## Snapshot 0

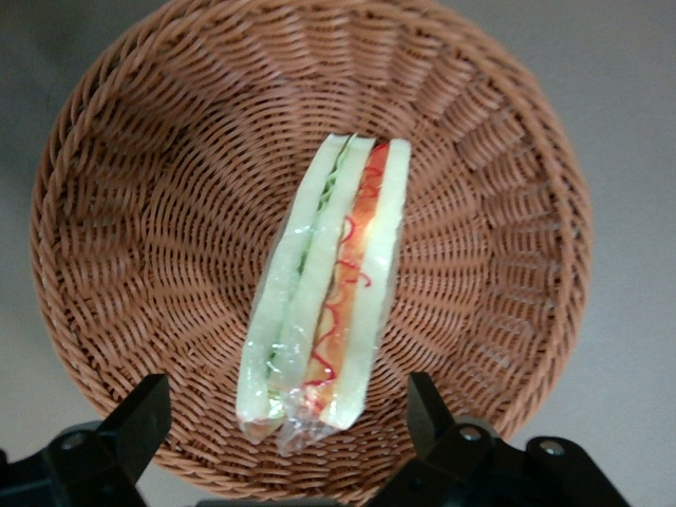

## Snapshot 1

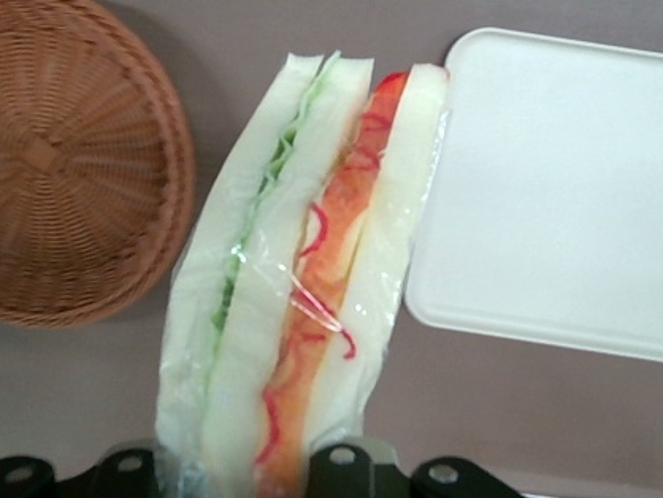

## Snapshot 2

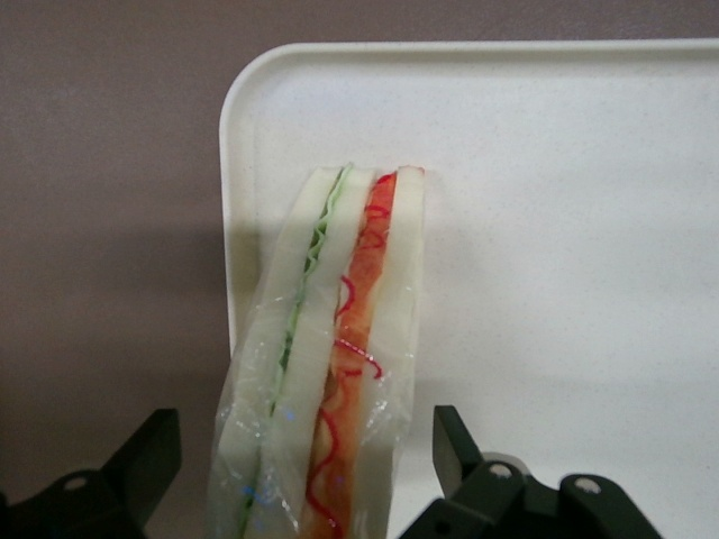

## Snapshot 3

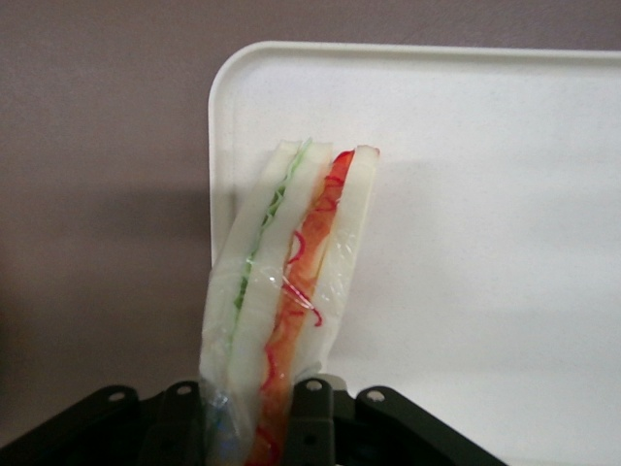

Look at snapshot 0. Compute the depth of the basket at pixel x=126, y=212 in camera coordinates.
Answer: Along the camera's viewing axis, the basket at pixel x=126, y=212 is 0.246 metres out.
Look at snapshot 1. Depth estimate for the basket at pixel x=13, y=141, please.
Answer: The basket at pixel x=13, y=141 has a depth from the camera of 0.549 metres.
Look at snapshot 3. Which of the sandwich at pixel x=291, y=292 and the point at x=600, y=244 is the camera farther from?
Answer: Of the sandwich at pixel x=291, y=292 and the point at x=600, y=244, the one farther from the camera is the point at x=600, y=244.
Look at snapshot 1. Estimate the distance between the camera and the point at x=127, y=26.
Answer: The z-distance from the camera to the point at x=127, y=26 is 0.520 metres.
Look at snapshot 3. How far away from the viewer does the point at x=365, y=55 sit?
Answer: Seen from the camera, the point at x=365, y=55 lies at a depth of 0.204 metres.
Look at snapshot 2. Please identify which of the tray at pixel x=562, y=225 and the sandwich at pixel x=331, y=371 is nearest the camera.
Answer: Comparing how far the tray at pixel x=562, y=225 and the sandwich at pixel x=331, y=371 are from the camera, the nearer is the sandwich.
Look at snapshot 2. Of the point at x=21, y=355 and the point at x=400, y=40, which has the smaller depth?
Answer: The point at x=21, y=355 and the point at x=400, y=40 differ in depth, and the closer of them is the point at x=400, y=40.
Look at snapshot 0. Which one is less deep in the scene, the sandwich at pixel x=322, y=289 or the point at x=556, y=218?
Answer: When the sandwich at pixel x=322, y=289 and the point at x=556, y=218 are compared by distance to the camera, the closer is the sandwich at pixel x=322, y=289.
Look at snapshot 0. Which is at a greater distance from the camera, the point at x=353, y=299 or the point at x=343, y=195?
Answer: Of the point at x=353, y=299 and the point at x=343, y=195, the more distant from the viewpoint is the point at x=343, y=195.
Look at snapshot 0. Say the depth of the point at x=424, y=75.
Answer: Seen from the camera, the point at x=424, y=75 lies at a depth of 0.209 metres.
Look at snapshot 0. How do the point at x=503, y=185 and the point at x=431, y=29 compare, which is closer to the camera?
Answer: Of the point at x=503, y=185 and the point at x=431, y=29, the lower depth value goes to the point at x=431, y=29.
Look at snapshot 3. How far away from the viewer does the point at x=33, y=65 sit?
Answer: Along the camera's viewing axis, the point at x=33, y=65 is 0.222 metres out.
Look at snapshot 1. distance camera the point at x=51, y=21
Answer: The distance between the lens and the point at x=51, y=21 is 0.495 metres.
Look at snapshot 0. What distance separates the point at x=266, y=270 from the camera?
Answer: The point at x=266, y=270 has a depth from the camera of 0.185 metres.
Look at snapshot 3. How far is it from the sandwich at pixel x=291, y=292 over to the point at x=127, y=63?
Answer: The estimated distance from the point at x=127, y=63 to the sandwich at pixel x=291, y=292 is 0.182 metres.
